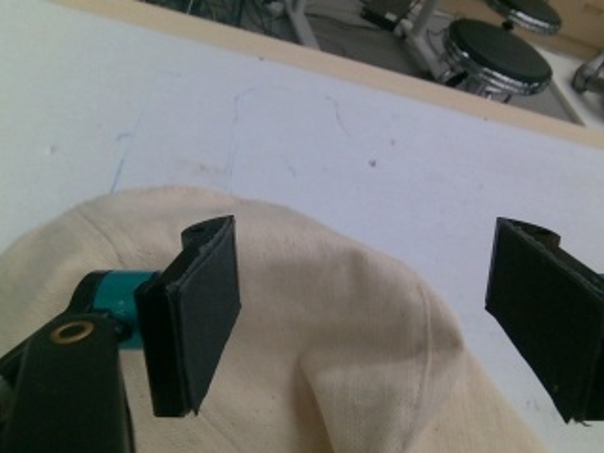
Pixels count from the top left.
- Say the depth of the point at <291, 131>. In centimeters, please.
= 27.0
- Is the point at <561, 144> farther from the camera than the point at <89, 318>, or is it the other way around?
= point at <561, 144>
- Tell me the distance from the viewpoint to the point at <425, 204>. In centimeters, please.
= 26.0
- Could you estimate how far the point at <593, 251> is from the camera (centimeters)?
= 27.7
